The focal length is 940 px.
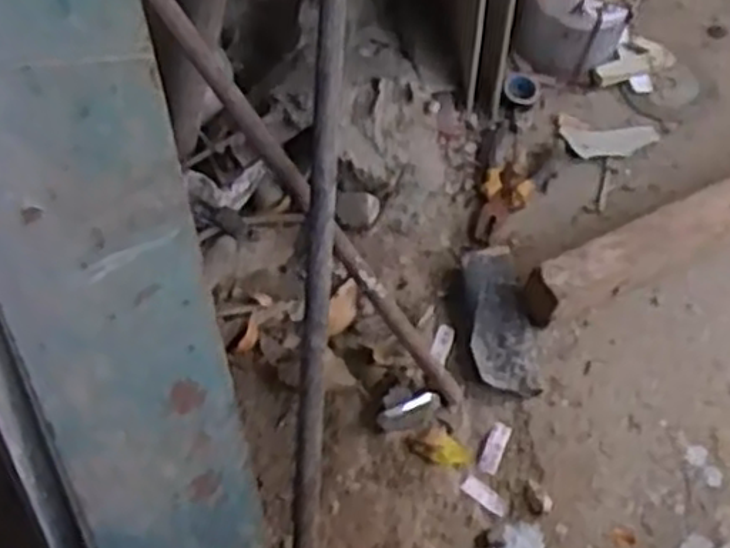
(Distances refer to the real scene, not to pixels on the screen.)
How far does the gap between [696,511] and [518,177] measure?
0.35 metres

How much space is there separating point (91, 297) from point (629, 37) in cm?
78.6

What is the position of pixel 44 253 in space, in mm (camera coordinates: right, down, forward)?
(-145, -9, 423)

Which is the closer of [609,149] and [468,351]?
[468,351]

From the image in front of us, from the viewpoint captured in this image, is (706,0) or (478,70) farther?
(706,0)

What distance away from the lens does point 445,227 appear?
0.93 meters

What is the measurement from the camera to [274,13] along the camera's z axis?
1018mm

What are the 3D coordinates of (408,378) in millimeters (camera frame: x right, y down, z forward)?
(38, 93, 841)

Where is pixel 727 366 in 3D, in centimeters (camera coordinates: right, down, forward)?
(32.8, 8.3, 87.0)

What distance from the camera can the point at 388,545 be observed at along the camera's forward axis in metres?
0.77

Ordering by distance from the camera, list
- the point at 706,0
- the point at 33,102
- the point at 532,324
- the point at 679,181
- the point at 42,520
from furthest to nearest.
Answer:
the point at 706,0 → the point at 679,181 → the point at 532,324 → the point at 42,520 → the point at 33,102

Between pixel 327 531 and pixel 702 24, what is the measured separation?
2.305 ft

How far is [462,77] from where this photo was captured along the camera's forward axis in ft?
3.20

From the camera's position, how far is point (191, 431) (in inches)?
20.40

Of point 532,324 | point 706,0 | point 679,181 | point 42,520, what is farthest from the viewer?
point 706,0

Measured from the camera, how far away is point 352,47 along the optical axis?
3.076 ft

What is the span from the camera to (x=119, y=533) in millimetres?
525

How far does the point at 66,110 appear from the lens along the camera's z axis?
39.6 centimetres

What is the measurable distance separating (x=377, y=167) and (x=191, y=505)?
1.412ft

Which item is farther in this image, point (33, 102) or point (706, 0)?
point (706, 0)

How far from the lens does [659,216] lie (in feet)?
2.83

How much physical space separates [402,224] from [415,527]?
11.52 inches

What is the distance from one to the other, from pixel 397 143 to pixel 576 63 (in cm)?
24.7
